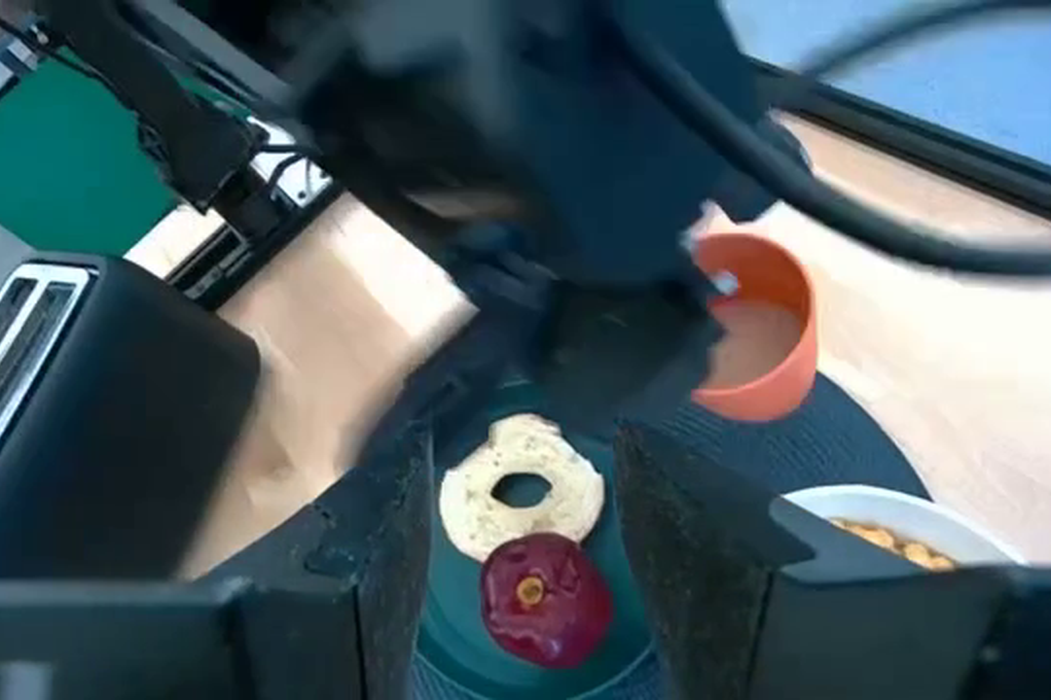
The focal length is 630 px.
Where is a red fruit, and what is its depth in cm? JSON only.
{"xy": [545, 599], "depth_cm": 31.9}
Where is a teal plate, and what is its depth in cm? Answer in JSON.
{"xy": [460, 650], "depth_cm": 38.9}
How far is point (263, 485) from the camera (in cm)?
52.9
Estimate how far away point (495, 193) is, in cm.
13.6
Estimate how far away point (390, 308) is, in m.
0.56
